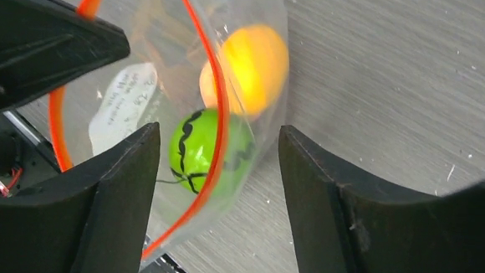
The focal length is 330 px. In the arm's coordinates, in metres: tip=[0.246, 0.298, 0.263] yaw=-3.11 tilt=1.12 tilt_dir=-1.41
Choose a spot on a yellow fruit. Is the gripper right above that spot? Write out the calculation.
Yellow fruit: at (254, 54)
Going straight down, the gripper lands at: (279, 154)
Error right in the image ~ -0.005 m
Error up in the image ~ 0.082 m
Image right, in the arm's axes = (cos(yaw), sin(yaw)) = (cos(-3.11), sin(-3.11)) = (-1.000, -0.032)
Image up, in the arm's axes = (-sin(yaw), cos(yaw)) = (0.032, -1.000)
Move = error right * image right + error up * image up = -0.005 * (-1.000, -0.032) + 0.082 * (0.032, -1.000) = (0.008, -0.082) m
Goal = tip + move = (0.246, 0.298) + (0.008, -0.082) = (0.254, 0.216) m
Distance to move = sqrt(0.008**2 + (-0.082)**2) = 0.082 m
Lined up (within 0.02 m)? 0.082 >= 0.02, so no
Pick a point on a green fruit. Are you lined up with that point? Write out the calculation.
Green fruit: at (191, 148)
Going straight down, the gripper lands at: (279, 154)
Error right in the image ~ -0.063 m
Error up in the image ~ 0.001 m
Image right, in the arm's axes = (cos(yaw), sin(yaw)) = (cos(-3.11), sin(-3.11)) = (-1.000, -0.032)
Image up, in the arm's axes = (-sin(yaw), cos(yaw)) = (0.032, -1.000)
Move = error right * image right + error up * image up = -0.063 * (-1.000, -0.032) + 0.001 * (0.032, -1.000) = (0.063, 0.001) m
Goal = tip + move = (0.246, 0.298) + (0.063, 0.001) = (0.309, 0.299) m
Distance to move = sqrt(0.063**2 + 0.001**2) = 0.063 m
Lined up (within 0.02 m)? 0.063 >= 0.02, so no
